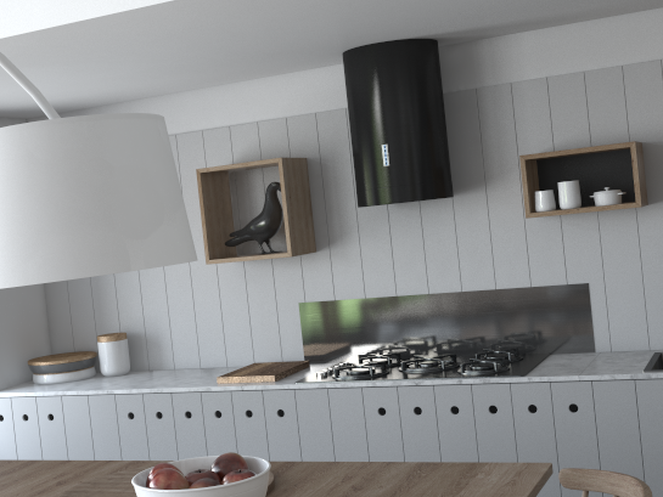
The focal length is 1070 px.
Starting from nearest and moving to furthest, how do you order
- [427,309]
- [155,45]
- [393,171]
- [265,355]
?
[155,45]
[393,171]
[427,309]
[265,355]

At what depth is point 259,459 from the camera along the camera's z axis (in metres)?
2.49

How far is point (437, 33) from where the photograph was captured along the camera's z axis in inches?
176

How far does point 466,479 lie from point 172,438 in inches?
92.0

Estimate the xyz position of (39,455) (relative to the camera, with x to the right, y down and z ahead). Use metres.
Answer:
(-1.42, 1.01, 5.13)

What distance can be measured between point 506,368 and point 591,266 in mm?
628

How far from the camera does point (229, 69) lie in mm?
4795

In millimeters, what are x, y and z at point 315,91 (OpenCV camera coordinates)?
(-80, -743, 5102)

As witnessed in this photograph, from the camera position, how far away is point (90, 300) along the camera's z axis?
563 centimetres

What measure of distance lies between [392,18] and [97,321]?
2.51 metres

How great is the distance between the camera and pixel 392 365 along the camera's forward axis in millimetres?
4824

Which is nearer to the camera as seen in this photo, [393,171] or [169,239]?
[169,239]

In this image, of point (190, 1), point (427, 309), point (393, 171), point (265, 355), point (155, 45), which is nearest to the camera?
point (190, 1)

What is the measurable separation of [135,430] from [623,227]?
233 centimetres

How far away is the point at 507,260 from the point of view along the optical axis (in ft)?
15.8

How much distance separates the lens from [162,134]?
203cm

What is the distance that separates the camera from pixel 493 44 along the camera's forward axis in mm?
4786

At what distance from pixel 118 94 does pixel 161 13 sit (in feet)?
6.05

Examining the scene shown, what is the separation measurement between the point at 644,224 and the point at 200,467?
2.67 m

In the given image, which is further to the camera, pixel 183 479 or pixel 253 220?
pixel 253 220

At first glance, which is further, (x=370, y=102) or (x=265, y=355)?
(x=265, y=355)

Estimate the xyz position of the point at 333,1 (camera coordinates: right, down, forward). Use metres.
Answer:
(0.00, -0.81, 3.54)

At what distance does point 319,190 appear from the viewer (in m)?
5.12
